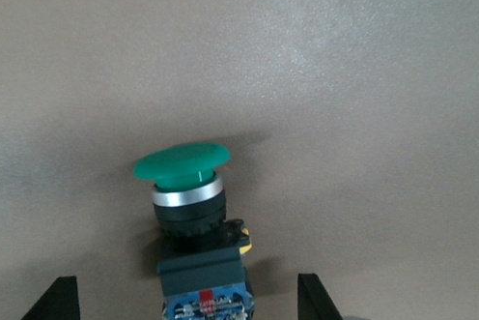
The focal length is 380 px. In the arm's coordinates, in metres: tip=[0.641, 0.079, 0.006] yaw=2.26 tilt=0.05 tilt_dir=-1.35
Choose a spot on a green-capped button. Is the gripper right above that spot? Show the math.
Green-capped button: pixel (191, 230)
Going straight down, the gripper lands at: (188, 281)
Error right in the image ≈ 0.003 m
Error up in the image ≈ 0.026 m
Image right, in the arm's axes = (cos(yaw), sin(yaw)) = (cos(2.26), sin(2.26)) = (-0.636, 0.772)
Image up, in the arm's axes = (-sin(yaw), cos(yaw)) = (-0.772, -0.636)
Move = error right * image right + error up * image up = 0.003 * (-0.636, 0.772) + 0.026 * (-0.772, -0.636) = (-0.022, -0.014) m
New position = tip + move = (0.641, 0.079) + (-0.022, -0.014) = (0.619, 0.065) m
Length of the move = sqrt((-0.022)^2 + (-0.014)^2) = 0.026 m
Lined up (within 0.02 m)? 0.026 >= 0.02, so no
